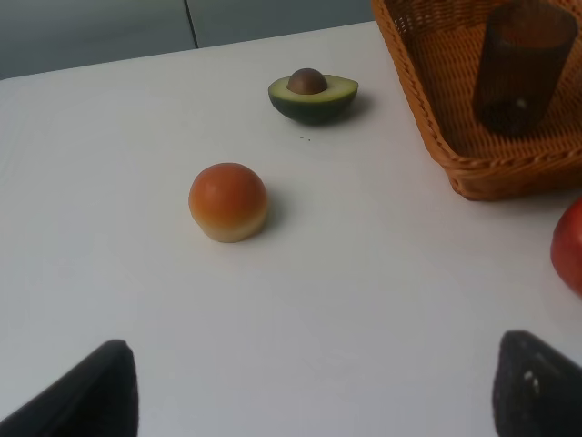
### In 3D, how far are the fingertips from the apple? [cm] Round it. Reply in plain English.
The straight-line distance between the gripper tips and the apple is 33 centimeters.

